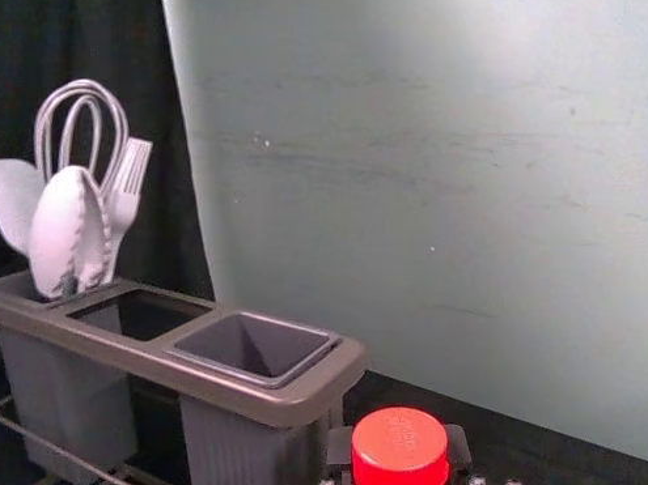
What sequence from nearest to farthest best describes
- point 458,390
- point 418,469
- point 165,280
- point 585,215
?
point 418,469 → point 585,215 → point 458,390 → point 165,280

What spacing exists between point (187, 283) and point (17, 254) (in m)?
0.268

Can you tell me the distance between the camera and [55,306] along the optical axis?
0.917 ft

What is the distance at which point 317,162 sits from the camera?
84.9 centimetres

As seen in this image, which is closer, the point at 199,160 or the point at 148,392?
the point at 148,392

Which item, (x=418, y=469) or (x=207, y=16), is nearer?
(x=418, y=469)

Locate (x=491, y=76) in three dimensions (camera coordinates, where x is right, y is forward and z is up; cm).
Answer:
(21.5, 65.2, 21.4)

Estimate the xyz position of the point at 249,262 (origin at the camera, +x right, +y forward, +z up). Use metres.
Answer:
(-0.142, 1.006, -0.038)

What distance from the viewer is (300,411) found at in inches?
7.60

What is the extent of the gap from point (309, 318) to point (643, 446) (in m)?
0.560

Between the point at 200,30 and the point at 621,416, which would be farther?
the point at 200,30

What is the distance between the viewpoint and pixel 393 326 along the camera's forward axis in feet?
2.770

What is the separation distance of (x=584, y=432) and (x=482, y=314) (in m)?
0.218

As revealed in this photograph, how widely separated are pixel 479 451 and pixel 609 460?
0.099m

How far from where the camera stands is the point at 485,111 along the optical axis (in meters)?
0.668

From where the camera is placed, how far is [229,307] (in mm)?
273

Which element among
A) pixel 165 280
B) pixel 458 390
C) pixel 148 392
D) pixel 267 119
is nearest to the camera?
pixel 148 392

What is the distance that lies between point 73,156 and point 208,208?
0.250 meters

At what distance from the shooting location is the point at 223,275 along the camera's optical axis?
1.056m

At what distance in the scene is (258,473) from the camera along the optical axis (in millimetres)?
222

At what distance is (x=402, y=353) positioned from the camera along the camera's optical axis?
2.782ft

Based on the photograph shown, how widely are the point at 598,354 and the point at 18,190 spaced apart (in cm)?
67.1

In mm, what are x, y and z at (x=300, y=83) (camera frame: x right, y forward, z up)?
(-36, 829, 254)
